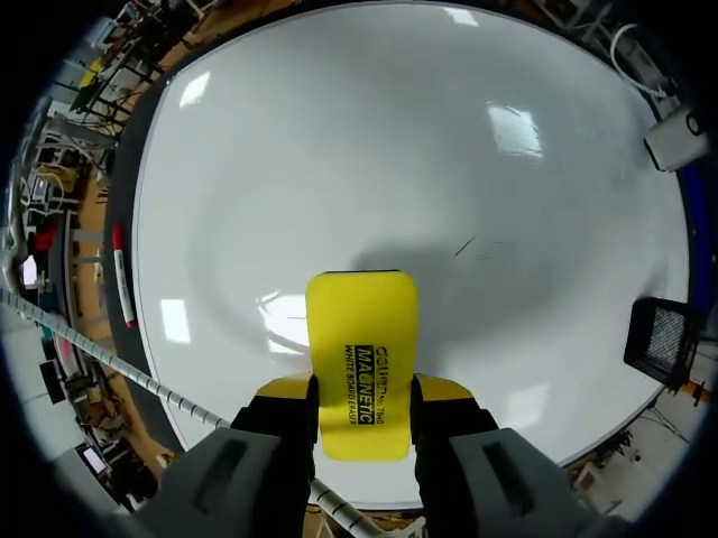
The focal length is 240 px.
Using depth, how far is pixel x=254, y=104 from pixel x=330, y=121?
Options: 36 centimeters | 8 centimeters | 4 centimeters | 17 centimeters
8 centimeters
Along the viewing direction, how far away is pixel x=376, y=473?
Options: 25 centimeters | 40 centimeters | 16 centimeters
16 centimeters
Who's farther from the camera here, pixel x=254, y=104 or pixel x=545, y=220?
Options: pixel x=545, y=220 | pixel x=254, y=104
pixel x=254, y=104
Which of pixel x=343, y=280 and pixel x=369, y=254 is at the front, depth-wise?
Options: pixel x=343, y=280 | pixel x=369, y=254
pixel x=343, y=280
what is distance of pixel x=330, y=121 to the camera
Options: 11 centimeters | 15 centimeters
15 centimeters
the depth at pixel x=552, y=344?
Options: 8 centimeters | 14 centimeters
14 centimeters
What's the 3D distance pixel x=376, y=473 to pixel x=552, y=344?
Options: 4 centimeters | 19 centimeters | 40 centimeters | 9 centimeters
19 centimeters
